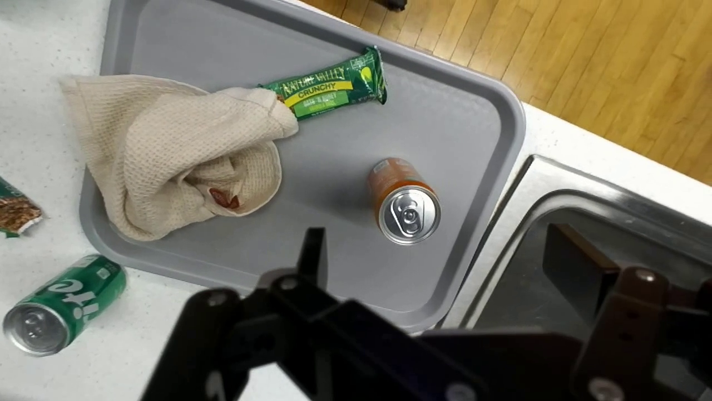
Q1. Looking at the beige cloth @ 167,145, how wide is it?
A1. approx. 7.3 inches

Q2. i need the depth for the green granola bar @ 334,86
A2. approx. 15.1 inches

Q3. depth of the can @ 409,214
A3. approx. 13.5 inches

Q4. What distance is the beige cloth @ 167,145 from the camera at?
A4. approx. 13.2 inches

